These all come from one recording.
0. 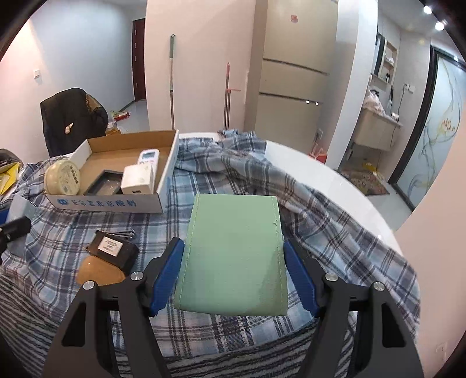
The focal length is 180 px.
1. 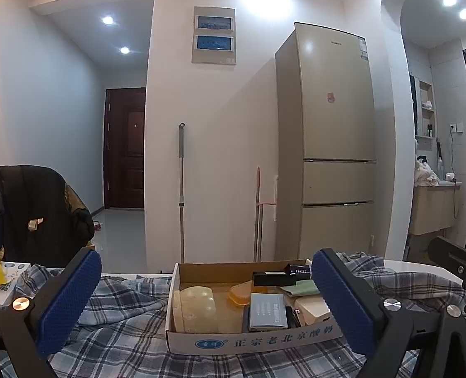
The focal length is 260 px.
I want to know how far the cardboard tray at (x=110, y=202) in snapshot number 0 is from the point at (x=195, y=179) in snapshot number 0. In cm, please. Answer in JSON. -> {"estimate_cm": 14.2}
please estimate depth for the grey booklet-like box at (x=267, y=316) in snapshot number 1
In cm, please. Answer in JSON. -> {"estimate_cm": 28.7}
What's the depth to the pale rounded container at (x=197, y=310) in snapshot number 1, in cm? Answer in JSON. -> {"estimate_cm": 25.2}
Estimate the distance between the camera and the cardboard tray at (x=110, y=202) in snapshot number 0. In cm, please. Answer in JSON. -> {"estimate_cm": 20.7}
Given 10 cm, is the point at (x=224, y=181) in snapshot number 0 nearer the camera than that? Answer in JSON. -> {"estimate": false}
